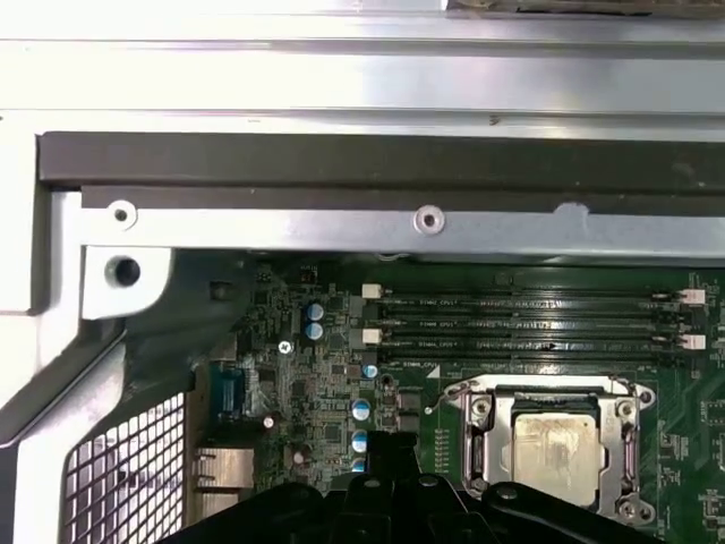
dist the case walls near (340, 227) to the cpu cover near (476, 422) (millimeters): 172
camera-to-cpu cover near (476, 422) distance (millimeters): 215
Euclidean distance pixel (706, 207) to pixel (195, 312) (millimeters): 116
straight-line distance pixel (190, 279) to pixel (501, 419) (millimeters): 161
the case walls near (340, 227) range from camera (millimeters): 72
straight-line distance pixel (633, 526) to pixel (39, 187) (millimeters): 267
shallower of pixel (190, 279) and pixel (706, 207): pixel (706, 207)
